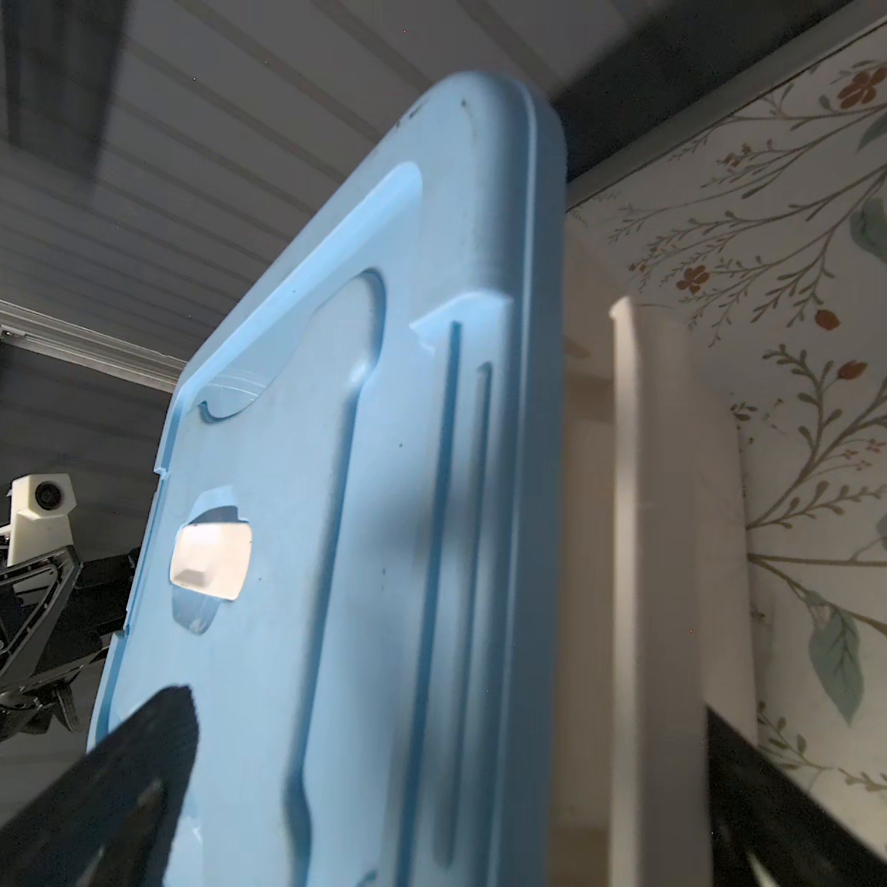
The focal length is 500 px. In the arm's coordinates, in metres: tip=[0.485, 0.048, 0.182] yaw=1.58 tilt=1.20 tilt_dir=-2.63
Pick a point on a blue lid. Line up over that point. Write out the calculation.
Blue lid: pixel (360, 435)
Going straight down, the gripper lands at: (419, 715)
Error right in the picture ≈ -0.009 m
Error up in the picture ≈ 0.056 m
Picture right, in the arm's axes = (cos(yaw), sin(yaw)) = (cos(1.58), sin(1.58)) = (-0.009, 1.000)
Picture up, in the arm's axes = (-sin(yaw), cos(yaw)) = (-1.000, -0.009)
Move = error right × picture right + error up × picture up = -0.009 × (-0.009, 1.000) + 0.056 × (-1.000, -0.009) = (-0.056, -0.010) m
Target = tip + move = (0.485, 0.048) + (-0.056, -0.010) = (0.429, 0.038) m
Length of the move = √((-0.056)² + (-0.010)²) = 0.057 m
Lined up to begin with (within 0.02 m)? 0.057 ≥ 0.02, so no
